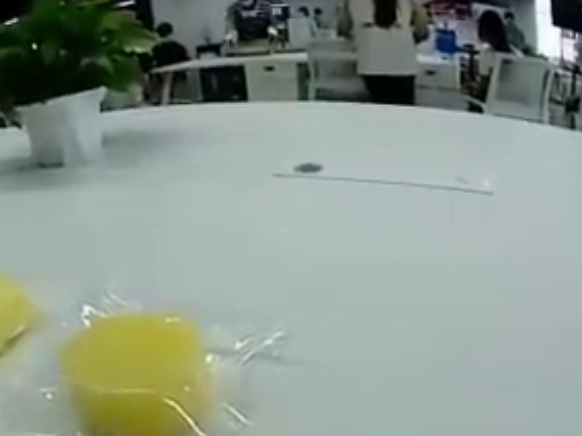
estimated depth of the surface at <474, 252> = 38.1 cm
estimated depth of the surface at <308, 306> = 30.9 cm
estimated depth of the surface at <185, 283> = 33.7 cm
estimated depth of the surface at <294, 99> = 317.5 cm
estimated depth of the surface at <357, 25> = 249.4 cm
